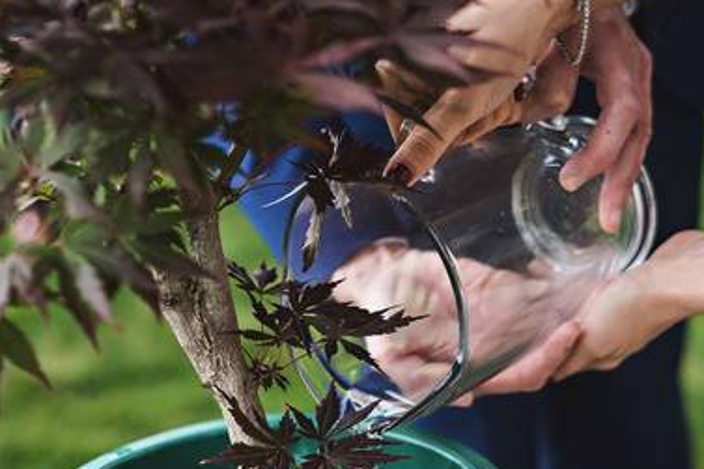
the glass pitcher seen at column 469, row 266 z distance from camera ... 1.3 m
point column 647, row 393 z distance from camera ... 1.7 m
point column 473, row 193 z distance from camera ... 1.3 m
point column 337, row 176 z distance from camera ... 1.2 m
